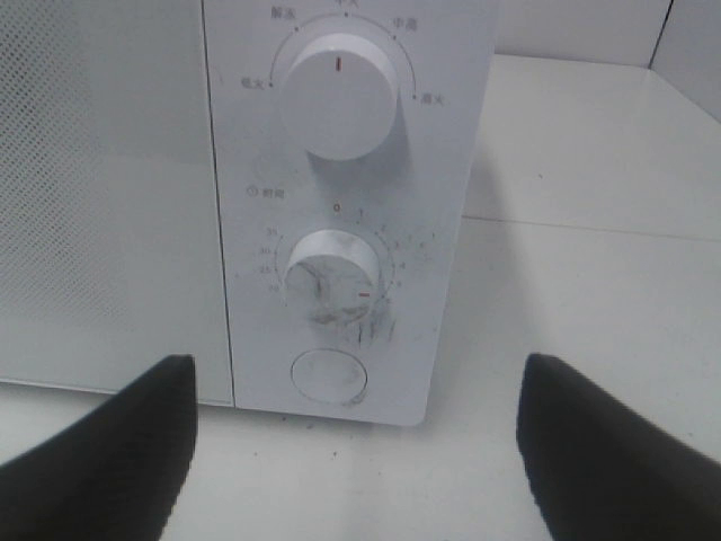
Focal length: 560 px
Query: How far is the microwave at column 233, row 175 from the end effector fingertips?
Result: approx 117 millimeters
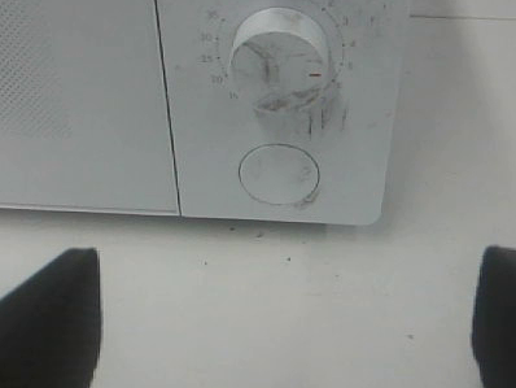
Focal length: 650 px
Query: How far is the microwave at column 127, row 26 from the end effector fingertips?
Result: approx 157 millimeters
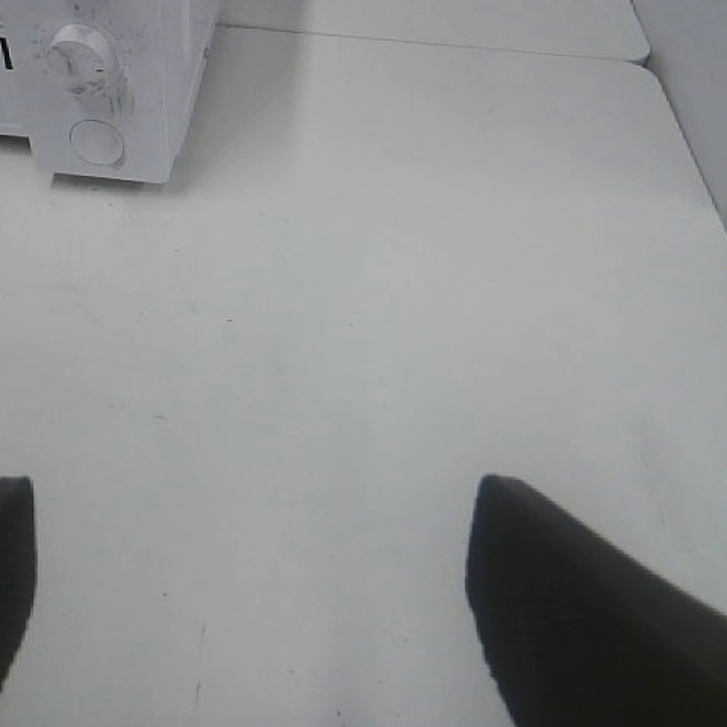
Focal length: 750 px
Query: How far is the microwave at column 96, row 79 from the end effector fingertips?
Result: approx 380 millimeters
